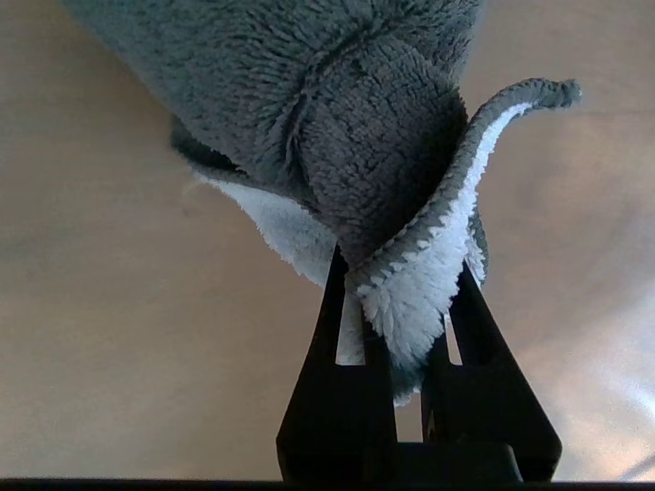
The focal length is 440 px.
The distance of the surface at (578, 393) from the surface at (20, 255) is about 21.2 in.
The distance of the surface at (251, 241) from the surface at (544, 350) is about 12.6 in.
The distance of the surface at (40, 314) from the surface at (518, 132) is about 9.8 in.
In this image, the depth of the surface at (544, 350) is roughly 15.8 in.
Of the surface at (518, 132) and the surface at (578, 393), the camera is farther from the surface at (578, 393).
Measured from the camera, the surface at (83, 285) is 7.5 in away.
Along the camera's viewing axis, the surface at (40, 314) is 7.5 in out.
